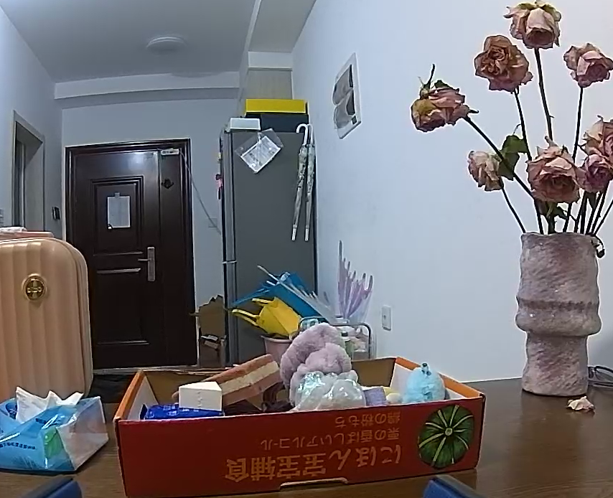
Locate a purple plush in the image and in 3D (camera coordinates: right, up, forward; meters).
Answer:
(315, 351), at (0.009, -0.093, 0.484)

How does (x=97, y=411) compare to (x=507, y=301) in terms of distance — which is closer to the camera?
(x=97, y=411)

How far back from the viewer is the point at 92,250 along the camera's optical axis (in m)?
4.579

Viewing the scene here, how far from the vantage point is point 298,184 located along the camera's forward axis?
327.1cm

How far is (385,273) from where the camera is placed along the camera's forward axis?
6.928 feet

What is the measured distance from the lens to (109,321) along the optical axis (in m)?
4.586

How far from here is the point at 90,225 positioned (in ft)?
15.042

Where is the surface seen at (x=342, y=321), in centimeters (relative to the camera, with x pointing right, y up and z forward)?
(17.1, -34.2, 256.2)

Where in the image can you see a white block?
(202,396)

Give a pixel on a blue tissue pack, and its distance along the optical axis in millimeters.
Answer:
[39, 433], 447 millimeters

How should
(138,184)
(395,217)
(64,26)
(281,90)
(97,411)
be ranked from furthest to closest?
(138,184)
(281,90)
(64,26)
(395,217)
(97,411)

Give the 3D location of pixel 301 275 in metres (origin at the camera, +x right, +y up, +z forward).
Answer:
(-0.033, -0.162, 3.256)

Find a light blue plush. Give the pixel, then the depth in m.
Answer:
[424,383], 0.496 m

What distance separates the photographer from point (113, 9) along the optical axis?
3.195 m

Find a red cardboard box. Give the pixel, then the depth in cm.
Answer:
(301, 458), 41.5 cm

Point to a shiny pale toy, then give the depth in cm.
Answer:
(327, 390), 43.4 cm

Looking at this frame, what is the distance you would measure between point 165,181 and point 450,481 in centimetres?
483.4

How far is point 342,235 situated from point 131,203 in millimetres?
2619

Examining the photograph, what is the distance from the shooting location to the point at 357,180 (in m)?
2.432

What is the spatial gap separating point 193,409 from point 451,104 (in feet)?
1.427

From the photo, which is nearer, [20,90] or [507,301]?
[507,301]

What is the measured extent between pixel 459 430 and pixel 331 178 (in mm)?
2517

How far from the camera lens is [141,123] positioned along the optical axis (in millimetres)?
4674
